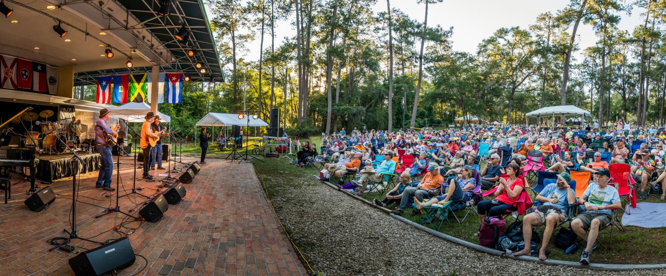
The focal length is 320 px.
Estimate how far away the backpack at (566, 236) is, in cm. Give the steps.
Opposite edges: (554, 238), (576, 238)
Real size ≈ 29.7 cm
Apparent size = 576 - 554 = 22 px
Distance = focal length * real size / apparent size = 320 * 29.7 / 22 = 432.0 cm
